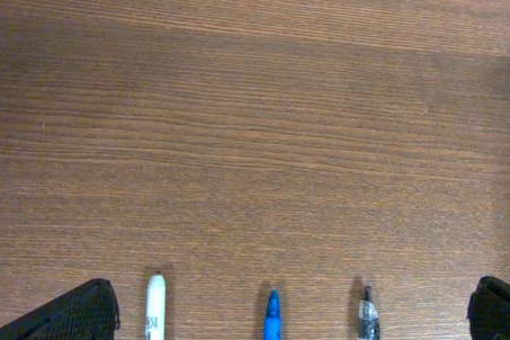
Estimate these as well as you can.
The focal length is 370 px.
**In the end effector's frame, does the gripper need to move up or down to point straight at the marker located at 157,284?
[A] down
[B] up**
[A] down

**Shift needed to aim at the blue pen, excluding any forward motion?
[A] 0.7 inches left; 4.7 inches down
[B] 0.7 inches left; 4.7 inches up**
[A] 0.7 inches left; 4.7 inches down

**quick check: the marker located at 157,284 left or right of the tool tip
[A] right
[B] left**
[B] left

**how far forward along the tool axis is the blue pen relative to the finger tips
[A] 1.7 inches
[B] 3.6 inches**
[B] 3.6 inches

